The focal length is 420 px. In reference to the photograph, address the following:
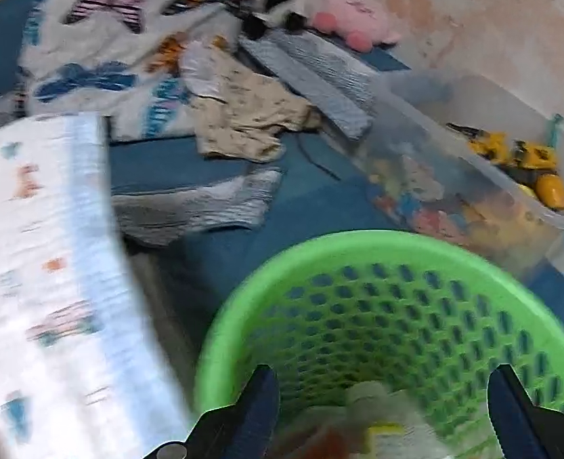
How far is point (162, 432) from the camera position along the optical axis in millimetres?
193

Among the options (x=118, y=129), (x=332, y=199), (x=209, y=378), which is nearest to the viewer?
(x=209, y=378)

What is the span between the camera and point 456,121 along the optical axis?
861 millimetres

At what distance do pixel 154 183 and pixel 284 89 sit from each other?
1.269 ft

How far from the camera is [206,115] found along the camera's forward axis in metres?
0.910

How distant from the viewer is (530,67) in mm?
687

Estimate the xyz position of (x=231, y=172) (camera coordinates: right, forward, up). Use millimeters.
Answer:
(-106, 845, 115)

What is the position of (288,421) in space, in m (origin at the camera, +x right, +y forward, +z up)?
(0.000, 0.358, -0.175)

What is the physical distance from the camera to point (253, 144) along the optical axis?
2.900ft

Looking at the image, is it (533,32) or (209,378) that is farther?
(533,32)

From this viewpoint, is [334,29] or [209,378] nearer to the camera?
[209,378]

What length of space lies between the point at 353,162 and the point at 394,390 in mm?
616

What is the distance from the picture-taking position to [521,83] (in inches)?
28.18

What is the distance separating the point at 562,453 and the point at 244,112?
926mm

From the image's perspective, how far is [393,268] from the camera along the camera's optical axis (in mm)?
304

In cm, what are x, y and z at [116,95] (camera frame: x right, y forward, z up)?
(-39.9, 89.2, 31.2)

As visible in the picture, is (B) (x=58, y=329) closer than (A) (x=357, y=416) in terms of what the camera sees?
Yes

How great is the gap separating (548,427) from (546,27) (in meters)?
0.835

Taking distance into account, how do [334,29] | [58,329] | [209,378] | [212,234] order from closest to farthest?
[209,378] < [58,329] < [212,234] < [334,29]

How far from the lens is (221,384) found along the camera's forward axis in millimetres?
196

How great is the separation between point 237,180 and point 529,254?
1.774ft

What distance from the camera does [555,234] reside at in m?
0.507

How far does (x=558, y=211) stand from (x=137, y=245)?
0.737 metres
